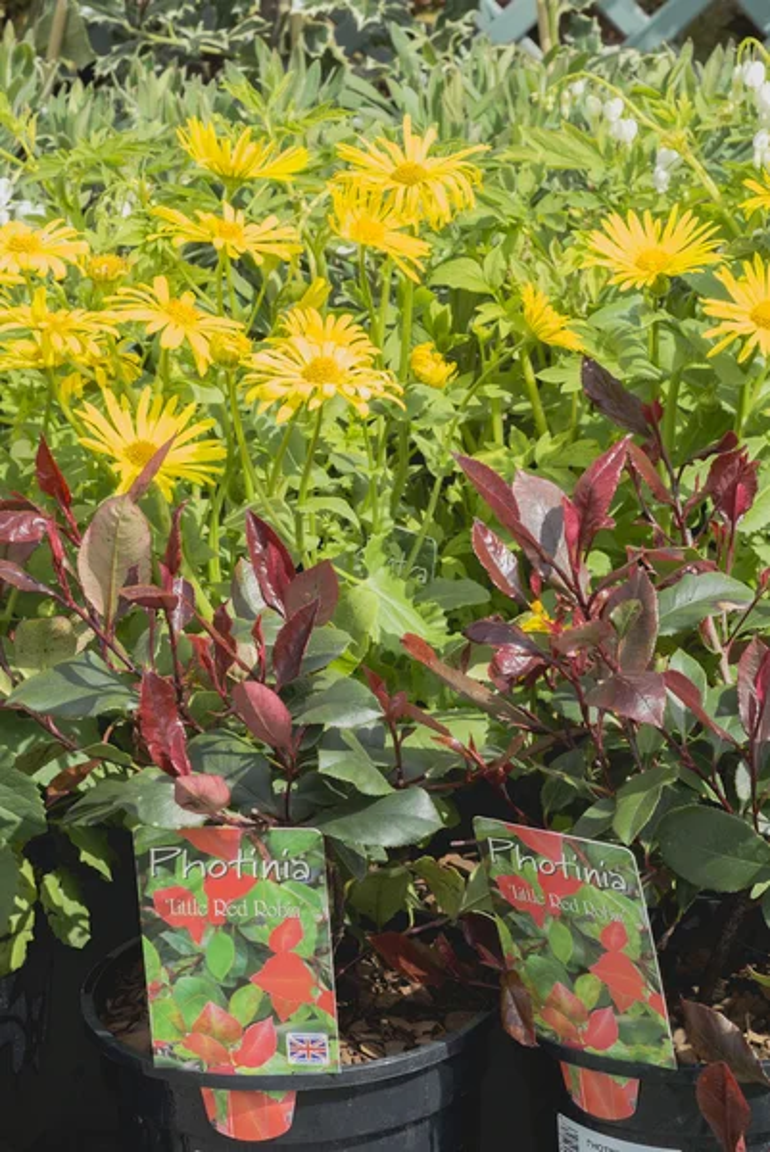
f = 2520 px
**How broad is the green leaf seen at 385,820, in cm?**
Best guess: 2.3 centimeters.

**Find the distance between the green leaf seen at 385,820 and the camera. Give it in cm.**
It's roughly 114.7 centimeters from the lens.

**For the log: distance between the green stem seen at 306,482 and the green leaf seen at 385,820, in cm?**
About 22.4 centimeters.

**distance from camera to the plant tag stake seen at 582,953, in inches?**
That's 45.8 inches.

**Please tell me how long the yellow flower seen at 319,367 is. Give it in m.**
Roughly 0.068 meters at its longest.

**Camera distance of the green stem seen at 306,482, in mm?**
1299 millimeters or so.

